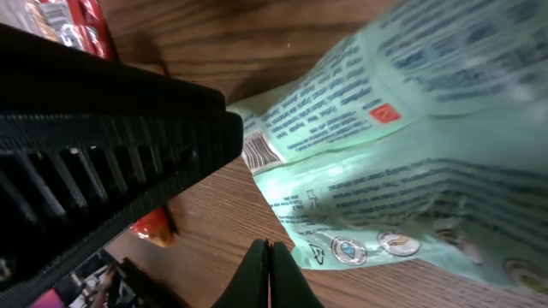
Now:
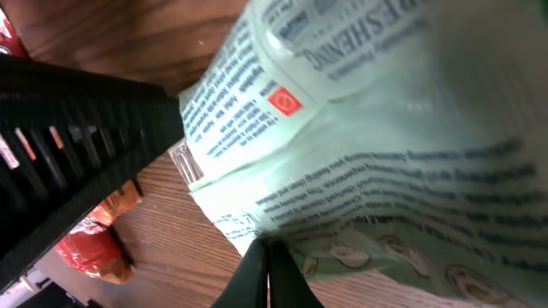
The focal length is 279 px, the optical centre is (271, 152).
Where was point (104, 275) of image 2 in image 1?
[152, 238]
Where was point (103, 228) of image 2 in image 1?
hidden
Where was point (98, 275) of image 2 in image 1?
[147, 236]
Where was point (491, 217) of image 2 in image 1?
out of view
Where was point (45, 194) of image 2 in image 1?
moved
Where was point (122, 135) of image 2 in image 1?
moved
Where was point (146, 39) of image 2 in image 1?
[233, 35]
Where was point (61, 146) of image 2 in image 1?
moved
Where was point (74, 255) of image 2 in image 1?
hidden
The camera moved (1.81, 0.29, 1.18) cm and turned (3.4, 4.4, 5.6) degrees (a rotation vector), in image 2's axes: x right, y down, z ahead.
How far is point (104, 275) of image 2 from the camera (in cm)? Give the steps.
Same point in image 1: (152, 238)
Lens distortion: small
With the camera's turn undone = (152, 238) rotated by (-3.4, -4.4, -5.6) degrees = (133, 273)
Parallax in x = 133 - 104 = 29 px
Pixels from centre = 133 - 271 = -138 px
Depth = (focal length * move right - pixels from centre * move ahead) / parallax = (279 * 1.81 - (-138) * 1.18) / 29 = (504.99 - (-162.84)) / 29 = 667.83 / 29 = 23.0 cm
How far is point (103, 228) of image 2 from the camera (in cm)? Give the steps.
Same point in image 1: hidden, so can't triangulate
Depth: about 20.9 cm
